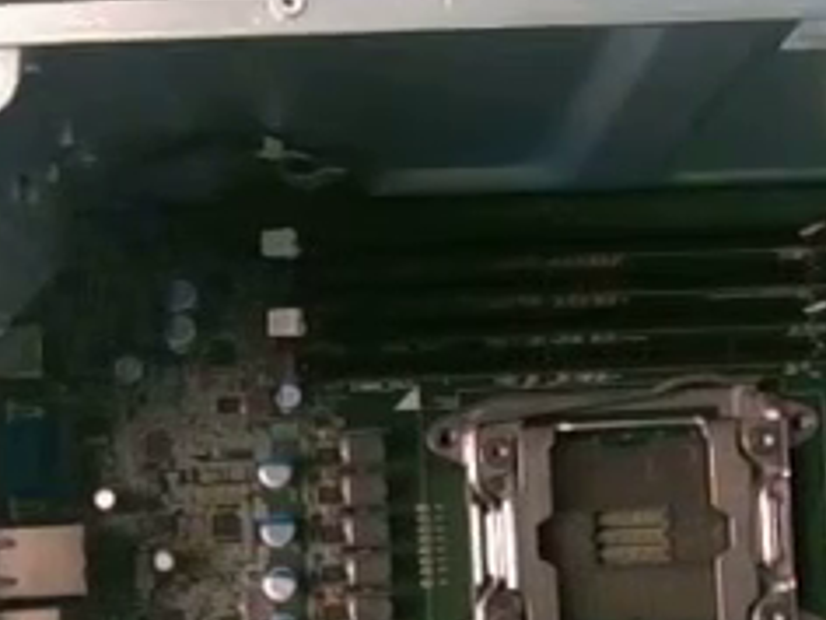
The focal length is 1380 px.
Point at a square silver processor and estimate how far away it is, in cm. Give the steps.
Position in the image: (628, 513)
Endpoints: (473, 545), (791, 524)
Size in the image = √((791 − 473)² + (545 − 524)²) = 319 px
Real size ≈ 8.4 cm
Distance from the camera = focal length × real size / size in the image = 1380 × 8.4 / 319 = 36.3 cm
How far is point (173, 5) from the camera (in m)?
0.215
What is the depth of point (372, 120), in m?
0.307
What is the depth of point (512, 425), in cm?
35.8
